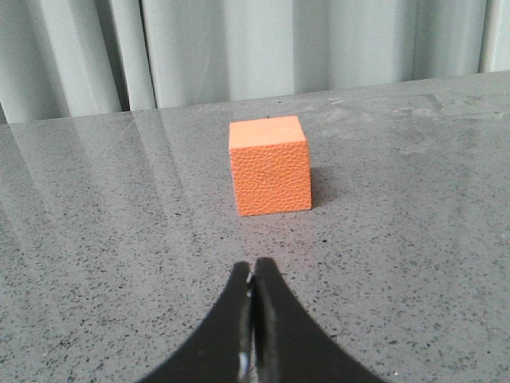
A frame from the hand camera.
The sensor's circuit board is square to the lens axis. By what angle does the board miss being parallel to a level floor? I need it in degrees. around 63 deg
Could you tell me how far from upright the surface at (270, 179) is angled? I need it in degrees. around 2 deg
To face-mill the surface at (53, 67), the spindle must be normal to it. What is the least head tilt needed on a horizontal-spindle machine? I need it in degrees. around 0 deg
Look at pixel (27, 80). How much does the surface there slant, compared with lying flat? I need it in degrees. around 89 deg
